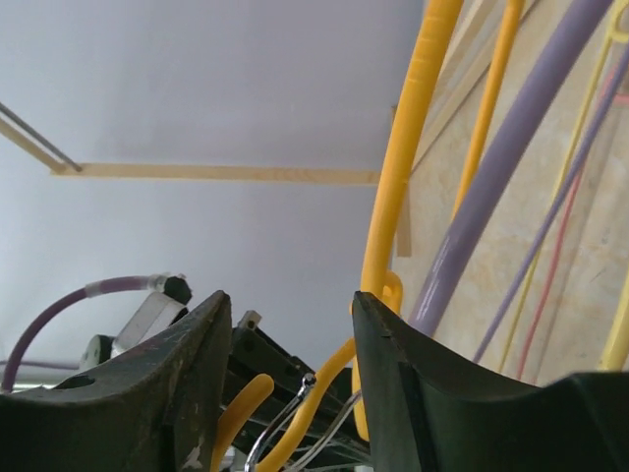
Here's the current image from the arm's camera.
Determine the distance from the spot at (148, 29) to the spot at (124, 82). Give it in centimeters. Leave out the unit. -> 9.9
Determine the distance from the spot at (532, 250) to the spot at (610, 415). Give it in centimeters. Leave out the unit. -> 32.3
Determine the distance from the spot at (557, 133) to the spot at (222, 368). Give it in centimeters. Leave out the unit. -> 30.6
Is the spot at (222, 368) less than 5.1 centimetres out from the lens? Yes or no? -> No.
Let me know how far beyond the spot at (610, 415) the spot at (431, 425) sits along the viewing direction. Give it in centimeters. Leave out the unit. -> 3.0
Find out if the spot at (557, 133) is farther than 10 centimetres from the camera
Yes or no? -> Yes.
